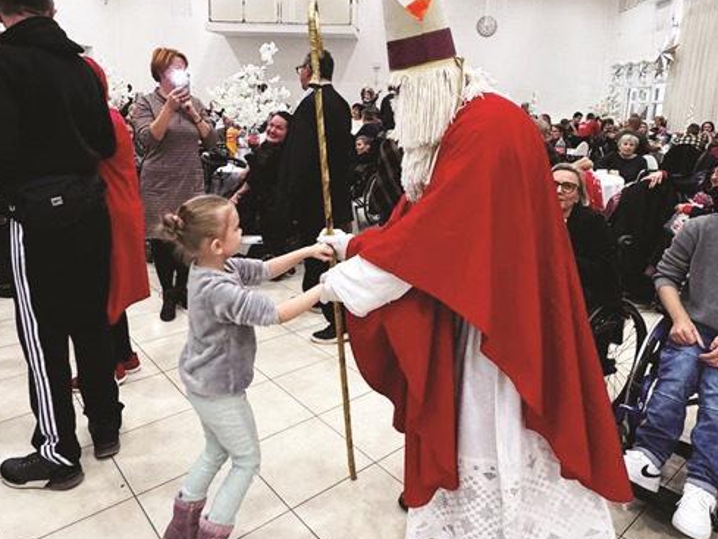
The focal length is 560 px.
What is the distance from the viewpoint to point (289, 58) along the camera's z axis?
1338cm

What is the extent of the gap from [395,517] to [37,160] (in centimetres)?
165

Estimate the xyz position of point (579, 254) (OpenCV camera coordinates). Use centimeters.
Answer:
(90, -6, 225)

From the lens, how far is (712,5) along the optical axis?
9.12m

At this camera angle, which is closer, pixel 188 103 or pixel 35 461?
pixel 35 461

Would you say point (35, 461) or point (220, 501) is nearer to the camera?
point (220, 501)

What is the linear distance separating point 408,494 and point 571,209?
1.38 m

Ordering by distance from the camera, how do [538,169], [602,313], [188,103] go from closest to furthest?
1. [538,169]
2. [602,313]
3. [188,103]

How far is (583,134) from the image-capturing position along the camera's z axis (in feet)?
30.6

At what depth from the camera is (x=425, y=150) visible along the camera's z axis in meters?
1.47

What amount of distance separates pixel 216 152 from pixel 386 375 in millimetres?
4293

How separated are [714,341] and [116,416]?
7.26 ft

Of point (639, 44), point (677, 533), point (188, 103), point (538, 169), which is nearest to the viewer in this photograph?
point (538, 169)

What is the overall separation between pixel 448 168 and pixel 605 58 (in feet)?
45.0

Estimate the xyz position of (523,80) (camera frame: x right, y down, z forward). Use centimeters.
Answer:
(391, -449, 1316)

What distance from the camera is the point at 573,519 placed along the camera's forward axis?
61.2 inches

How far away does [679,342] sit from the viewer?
6.19 feet

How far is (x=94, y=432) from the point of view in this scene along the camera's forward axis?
2225 millimetres

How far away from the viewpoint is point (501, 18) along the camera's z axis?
41.7ft

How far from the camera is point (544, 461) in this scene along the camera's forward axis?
1538 millimetres

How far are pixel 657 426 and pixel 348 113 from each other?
2523 mm

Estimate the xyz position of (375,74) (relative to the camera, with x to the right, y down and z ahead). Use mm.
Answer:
(398, -4632, 13367)

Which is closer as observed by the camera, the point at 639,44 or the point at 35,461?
the point at 35,461
